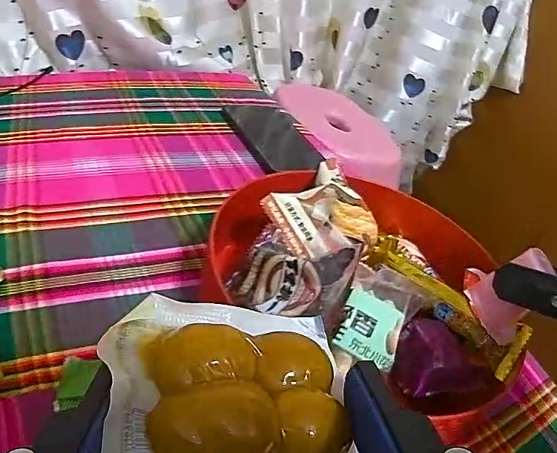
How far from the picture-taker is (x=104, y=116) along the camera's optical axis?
47.2 cm

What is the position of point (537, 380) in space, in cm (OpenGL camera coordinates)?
(20.7, -11.6, -30.4)

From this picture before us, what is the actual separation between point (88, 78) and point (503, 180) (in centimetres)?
88.2

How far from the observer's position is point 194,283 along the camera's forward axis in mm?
299

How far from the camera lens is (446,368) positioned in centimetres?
24.1

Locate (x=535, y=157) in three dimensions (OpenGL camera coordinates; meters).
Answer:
(0.569, 0.158, -0.889)

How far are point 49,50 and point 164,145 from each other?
0.333 metres

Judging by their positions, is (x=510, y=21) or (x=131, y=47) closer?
(x=131, y=47)

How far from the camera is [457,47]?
0.853 meters

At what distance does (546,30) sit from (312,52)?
53.3 centimetres

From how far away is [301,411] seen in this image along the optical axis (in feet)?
0.337

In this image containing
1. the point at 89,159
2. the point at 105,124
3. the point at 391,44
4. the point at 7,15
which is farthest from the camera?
the point at 391,44

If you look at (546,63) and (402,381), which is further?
(546,63)

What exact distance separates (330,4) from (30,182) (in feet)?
2.177

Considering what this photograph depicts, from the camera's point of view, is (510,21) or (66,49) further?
(510,21)

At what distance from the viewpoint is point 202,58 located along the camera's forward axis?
0.690m

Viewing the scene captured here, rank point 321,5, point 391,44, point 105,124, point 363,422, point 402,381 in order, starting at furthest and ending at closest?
point 391,44 > point 321,5 > point 105,124 > point 402,381 > point 363,422

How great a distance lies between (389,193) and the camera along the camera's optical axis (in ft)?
1.203

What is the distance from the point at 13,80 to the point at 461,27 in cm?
82.2

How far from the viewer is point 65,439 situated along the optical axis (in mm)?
76

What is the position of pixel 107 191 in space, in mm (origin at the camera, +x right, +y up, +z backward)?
(-140, 30, -358)

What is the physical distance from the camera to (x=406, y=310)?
0.782ft

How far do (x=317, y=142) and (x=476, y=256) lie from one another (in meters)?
0.267
